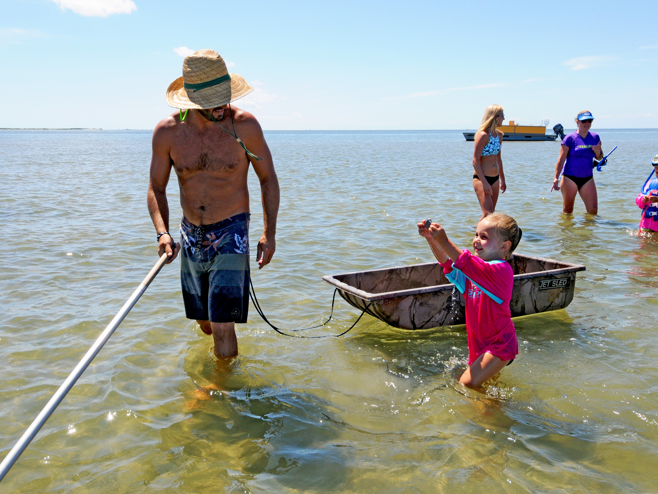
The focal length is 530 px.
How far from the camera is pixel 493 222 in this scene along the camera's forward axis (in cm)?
360

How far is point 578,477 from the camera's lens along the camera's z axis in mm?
3048

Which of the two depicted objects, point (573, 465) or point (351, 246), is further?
point (351, 246)

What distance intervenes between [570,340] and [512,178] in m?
18.0

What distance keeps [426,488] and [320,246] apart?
623cm

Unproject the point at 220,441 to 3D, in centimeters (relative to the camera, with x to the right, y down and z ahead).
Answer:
(-72, 129, 350)

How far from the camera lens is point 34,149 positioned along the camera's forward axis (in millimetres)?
49447

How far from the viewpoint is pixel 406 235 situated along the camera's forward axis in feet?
32.0

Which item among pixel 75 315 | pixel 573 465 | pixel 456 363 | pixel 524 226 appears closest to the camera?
pixel 573 465

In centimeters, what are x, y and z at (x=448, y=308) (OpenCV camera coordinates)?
(115, 59, 506)

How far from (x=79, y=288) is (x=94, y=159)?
3244 centimetres

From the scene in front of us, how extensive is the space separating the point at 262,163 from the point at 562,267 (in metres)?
3.50

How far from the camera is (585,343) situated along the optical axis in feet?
16.5

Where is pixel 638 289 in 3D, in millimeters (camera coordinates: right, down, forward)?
(3903, 529, 6562)

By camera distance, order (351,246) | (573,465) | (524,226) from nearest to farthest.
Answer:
1. (573,465)
2. (351,246)
3. (524,226)

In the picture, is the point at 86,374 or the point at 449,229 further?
the point at 449,229

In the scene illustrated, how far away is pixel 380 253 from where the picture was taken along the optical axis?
27.8 feet

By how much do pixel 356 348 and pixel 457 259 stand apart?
191 centimetres

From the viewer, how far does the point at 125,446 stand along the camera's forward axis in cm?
347

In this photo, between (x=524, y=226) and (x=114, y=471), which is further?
(x=524, y=226)

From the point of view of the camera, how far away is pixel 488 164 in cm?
791

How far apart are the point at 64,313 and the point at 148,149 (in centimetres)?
5625

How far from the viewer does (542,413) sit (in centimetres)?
380
